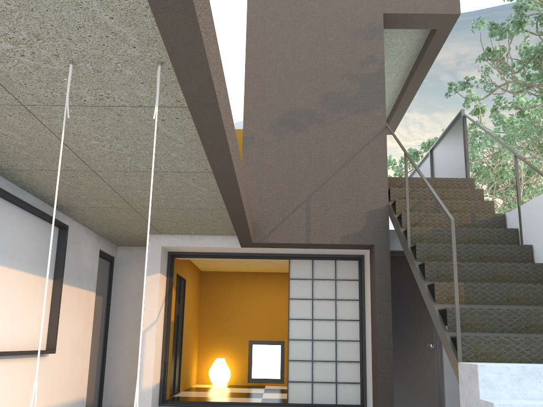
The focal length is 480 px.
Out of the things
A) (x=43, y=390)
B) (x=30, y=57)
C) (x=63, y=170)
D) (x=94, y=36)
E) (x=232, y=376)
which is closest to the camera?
(x=94, y=36)

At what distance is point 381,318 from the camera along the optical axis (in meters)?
5.32

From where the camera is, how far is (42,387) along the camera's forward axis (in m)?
4.51

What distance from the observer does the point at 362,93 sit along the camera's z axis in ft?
20.0

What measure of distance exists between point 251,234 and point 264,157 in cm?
107

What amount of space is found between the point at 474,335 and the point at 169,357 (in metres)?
4.13

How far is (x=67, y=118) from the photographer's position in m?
2.91

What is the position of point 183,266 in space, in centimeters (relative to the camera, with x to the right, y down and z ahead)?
(-134, 96, 728)

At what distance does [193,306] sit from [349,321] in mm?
3090

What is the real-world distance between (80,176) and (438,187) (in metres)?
4.18

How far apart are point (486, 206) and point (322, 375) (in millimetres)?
2808

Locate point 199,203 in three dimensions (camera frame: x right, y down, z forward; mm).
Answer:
(-686, 0, 4574)

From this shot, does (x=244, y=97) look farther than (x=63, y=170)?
Yes

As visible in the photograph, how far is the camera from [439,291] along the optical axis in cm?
397

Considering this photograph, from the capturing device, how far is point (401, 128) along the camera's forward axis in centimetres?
1891

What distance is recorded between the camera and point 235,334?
8.63 m

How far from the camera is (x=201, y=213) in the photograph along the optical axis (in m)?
4.92

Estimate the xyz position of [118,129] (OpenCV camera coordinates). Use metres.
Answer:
(-0.95, -0.46, 3.05)

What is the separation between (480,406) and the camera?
9.60ft

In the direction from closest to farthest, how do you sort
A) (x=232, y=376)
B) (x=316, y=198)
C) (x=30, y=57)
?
(x=30, y=57)
(x=316, y=198)
(x=232, y=376)

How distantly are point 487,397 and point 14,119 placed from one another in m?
3.37

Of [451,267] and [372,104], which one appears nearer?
[451,267]

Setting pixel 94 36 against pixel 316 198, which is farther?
pixel 316 198
